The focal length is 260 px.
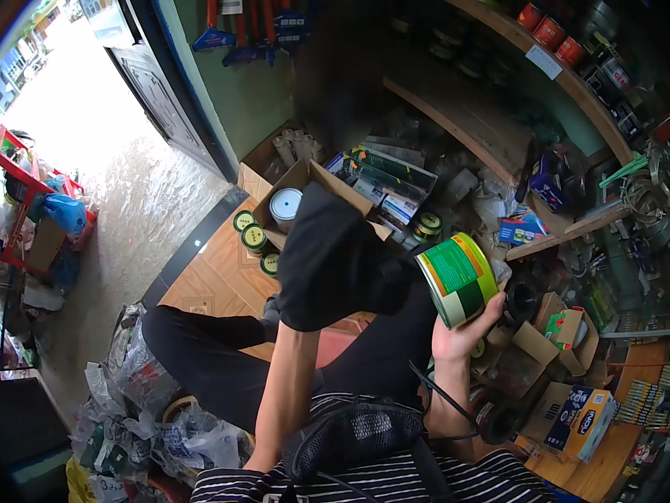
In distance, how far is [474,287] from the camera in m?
0.246

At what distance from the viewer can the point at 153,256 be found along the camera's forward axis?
1.052 m

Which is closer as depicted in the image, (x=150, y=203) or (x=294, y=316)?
(x=294, y=316)

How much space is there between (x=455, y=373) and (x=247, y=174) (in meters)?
0.906

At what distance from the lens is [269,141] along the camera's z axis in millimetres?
956

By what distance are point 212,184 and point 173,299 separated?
1.918ft

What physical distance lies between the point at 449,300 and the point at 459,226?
0.737m

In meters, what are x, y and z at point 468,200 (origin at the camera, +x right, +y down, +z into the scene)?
(0.538, -0.210, 0.929)

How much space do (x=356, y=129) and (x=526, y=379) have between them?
1.177m

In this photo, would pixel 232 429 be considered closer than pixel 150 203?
Yes

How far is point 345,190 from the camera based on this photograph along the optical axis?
31.07 inches

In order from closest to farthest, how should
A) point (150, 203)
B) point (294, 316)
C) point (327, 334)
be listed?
1. point (294, 316)
2. point (327, 334)
3. point (150, 203)

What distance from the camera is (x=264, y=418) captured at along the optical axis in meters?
0.319

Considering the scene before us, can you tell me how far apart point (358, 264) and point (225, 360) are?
1.309 ft

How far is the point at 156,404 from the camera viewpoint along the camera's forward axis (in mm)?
657

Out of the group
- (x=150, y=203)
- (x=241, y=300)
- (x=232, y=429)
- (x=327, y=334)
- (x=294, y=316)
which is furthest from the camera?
(x=150, y=203)

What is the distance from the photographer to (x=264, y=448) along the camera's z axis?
0.946ft

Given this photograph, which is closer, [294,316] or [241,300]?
[294,316]

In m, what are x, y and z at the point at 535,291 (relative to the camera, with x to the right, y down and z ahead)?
(0.924, 0.177, 0.912)

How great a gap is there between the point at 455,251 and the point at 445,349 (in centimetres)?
14.1

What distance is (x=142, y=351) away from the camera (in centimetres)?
69.8

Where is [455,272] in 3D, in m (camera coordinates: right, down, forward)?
(0.128, 0.022, 0.253)

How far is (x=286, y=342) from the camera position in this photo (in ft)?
1.103
